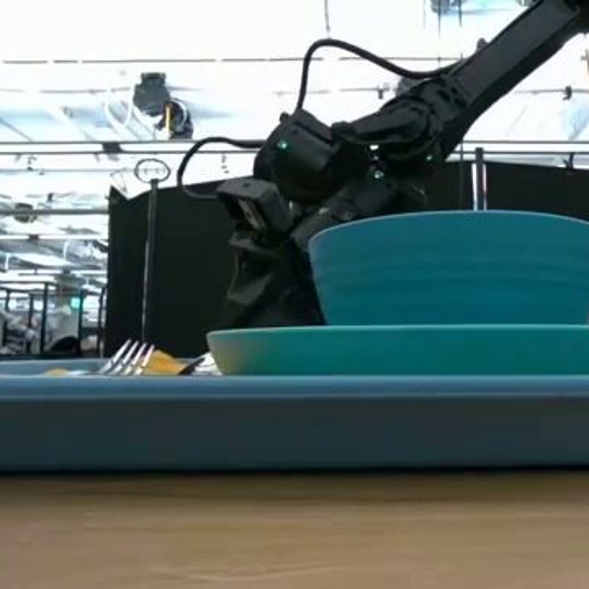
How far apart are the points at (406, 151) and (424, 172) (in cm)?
4.7
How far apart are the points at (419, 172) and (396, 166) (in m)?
0.022
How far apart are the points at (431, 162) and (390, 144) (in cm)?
4.6
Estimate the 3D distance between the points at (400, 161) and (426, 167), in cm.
2.9
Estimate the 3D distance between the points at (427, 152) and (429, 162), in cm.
2.3
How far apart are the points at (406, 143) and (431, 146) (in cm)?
2.1
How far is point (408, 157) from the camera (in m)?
0.450
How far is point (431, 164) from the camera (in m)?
0.477
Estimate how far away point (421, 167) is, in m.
0.474
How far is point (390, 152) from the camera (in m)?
0.453
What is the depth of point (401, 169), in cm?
48.3
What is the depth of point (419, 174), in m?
0.488
